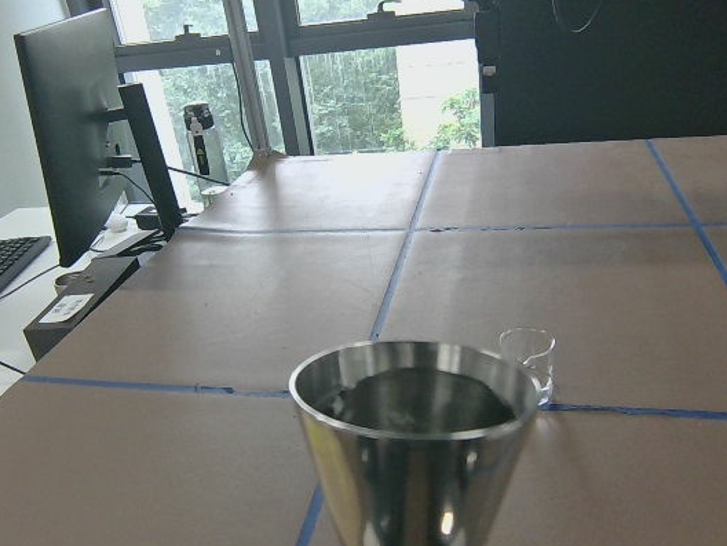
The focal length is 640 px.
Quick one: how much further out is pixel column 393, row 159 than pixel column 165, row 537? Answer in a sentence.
Pixel column 393, row 159 sits 798 mm further back.
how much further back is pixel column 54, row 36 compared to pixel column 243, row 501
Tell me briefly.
By about 336 mm.
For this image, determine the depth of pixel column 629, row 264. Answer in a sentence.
The camera is 814 mm from pixel column 629, row 264.
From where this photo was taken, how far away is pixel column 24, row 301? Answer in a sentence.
The depth is 1149 mm.
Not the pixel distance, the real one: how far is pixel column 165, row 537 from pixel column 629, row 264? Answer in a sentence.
The distance is about 621 mm.
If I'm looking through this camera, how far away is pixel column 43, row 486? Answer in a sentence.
It's 577 mm away.
